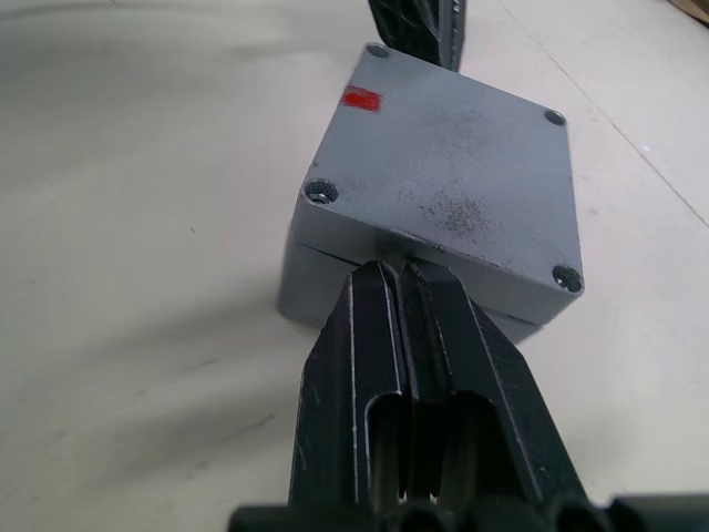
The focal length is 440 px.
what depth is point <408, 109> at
Approximately 11.9 centimeters.
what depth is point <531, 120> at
Approximately 13.4 centimeters.
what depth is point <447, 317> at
Approximately 7.6 centimeters.
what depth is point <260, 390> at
Approximately 11.4 centimeters.
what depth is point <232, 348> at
Approximately 11.8 centimeters.
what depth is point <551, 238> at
Approximately 10.3 centimeters.
